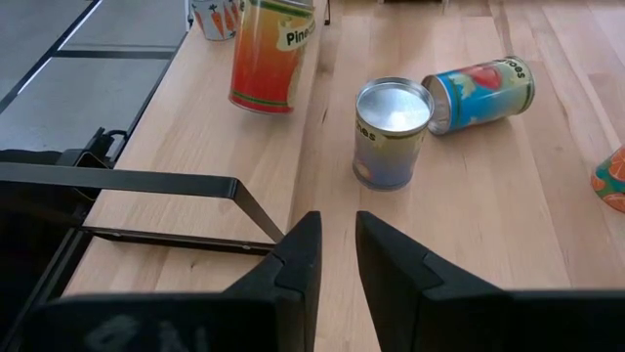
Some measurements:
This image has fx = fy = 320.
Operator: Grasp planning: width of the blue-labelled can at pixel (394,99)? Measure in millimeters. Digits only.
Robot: 60
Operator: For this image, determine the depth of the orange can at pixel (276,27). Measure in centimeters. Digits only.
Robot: 26.7
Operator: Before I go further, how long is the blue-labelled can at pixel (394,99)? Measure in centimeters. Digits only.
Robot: 11.5
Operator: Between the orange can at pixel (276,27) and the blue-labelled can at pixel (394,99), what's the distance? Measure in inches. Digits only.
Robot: 4.7
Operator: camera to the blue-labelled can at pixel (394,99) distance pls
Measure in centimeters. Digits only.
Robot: 28.4
